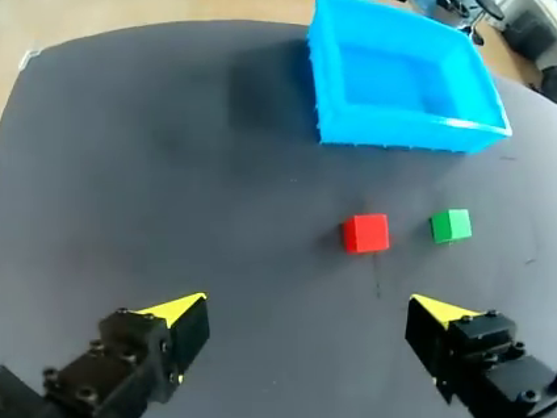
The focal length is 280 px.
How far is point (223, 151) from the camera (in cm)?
25.0
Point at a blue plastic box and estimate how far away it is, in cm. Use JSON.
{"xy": [403, 79], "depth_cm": 32.1}
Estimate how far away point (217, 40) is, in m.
0.29
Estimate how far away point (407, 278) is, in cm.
25.2
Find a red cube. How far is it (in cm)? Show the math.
Position in the image: (365, 230)
Opposite edges: (365, 214), (365, 253)
Apparent size = 253 - 214 = 39 px
Physical size ≈ 3.2 cm
Distance from the camera = focal length × physical size / apparent size = 280 × 3.2 / 39 = 23.0 cm
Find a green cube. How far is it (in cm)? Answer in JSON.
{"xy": [449, 225], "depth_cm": 24.9}
